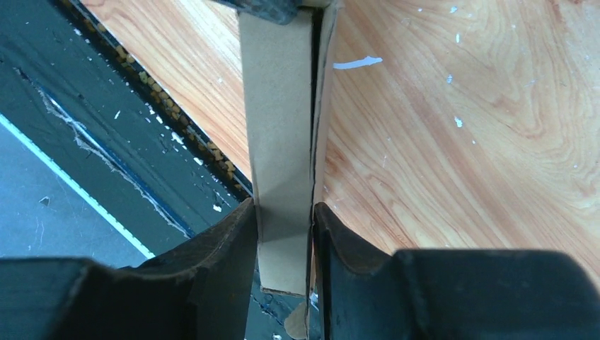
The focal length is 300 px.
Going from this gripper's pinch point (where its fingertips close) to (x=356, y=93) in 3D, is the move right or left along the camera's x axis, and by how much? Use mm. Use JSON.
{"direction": "right", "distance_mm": 42}

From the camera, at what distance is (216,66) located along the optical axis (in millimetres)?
197

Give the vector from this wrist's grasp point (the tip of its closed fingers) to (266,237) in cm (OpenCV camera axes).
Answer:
(-0.9, 1.6, 0.0)

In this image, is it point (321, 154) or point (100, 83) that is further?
point (100, 83)

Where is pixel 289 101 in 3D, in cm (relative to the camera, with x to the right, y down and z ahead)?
(-0.3, -2.4, 11.0)

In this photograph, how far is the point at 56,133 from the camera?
0.817 feet

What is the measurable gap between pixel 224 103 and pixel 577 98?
0.666ft

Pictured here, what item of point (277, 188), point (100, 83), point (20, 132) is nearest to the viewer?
point (277, 188)

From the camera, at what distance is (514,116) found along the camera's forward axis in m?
0.17

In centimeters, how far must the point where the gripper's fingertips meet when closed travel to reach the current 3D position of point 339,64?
9.0

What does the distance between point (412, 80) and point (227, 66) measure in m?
0.11

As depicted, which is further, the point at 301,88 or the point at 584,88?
the point at 584,88

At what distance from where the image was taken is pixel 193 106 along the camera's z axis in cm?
21.4

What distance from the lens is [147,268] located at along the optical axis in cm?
6.8

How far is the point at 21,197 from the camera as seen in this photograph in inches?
11.71

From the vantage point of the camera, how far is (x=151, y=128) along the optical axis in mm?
231

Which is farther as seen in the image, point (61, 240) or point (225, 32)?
point (61, 240)

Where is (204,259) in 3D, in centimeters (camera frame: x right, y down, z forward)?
(-2.3, 2.3, 7.6)

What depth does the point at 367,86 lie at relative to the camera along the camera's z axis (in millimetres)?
180

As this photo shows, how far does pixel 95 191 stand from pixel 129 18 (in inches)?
6.15

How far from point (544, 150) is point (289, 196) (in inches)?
5.99

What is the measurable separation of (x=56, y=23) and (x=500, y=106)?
293mm

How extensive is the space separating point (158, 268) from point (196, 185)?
0.18 m

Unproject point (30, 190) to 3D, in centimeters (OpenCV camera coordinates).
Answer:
(-25.8, 2.2, 29.0)

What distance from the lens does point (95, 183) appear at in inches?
10.43

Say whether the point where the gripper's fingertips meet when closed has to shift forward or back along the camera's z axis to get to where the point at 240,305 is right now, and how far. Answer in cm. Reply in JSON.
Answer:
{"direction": "back", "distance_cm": 3.9}

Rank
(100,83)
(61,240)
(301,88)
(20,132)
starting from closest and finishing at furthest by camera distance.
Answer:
(301,88), (100,83), (20,132), (61,240)
